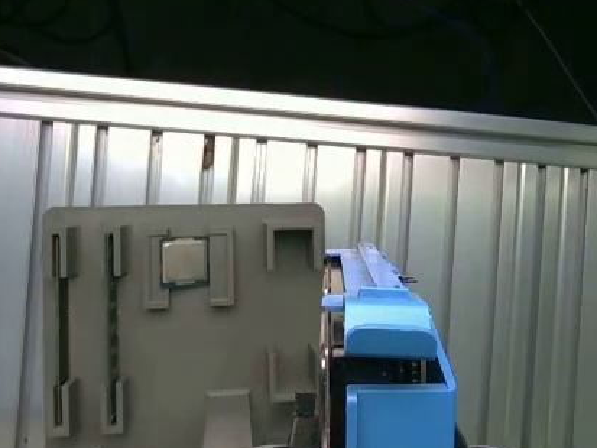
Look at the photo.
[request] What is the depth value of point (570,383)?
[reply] 48.2 centimeters.
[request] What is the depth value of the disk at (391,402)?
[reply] 10.7 centimeters.
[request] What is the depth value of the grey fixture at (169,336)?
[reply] 43.9 centimeters.
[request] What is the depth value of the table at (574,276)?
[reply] 48.1 centimeters.
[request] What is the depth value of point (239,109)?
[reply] 44.9 centimeters.
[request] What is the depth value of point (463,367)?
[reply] 47.3 centimeters.
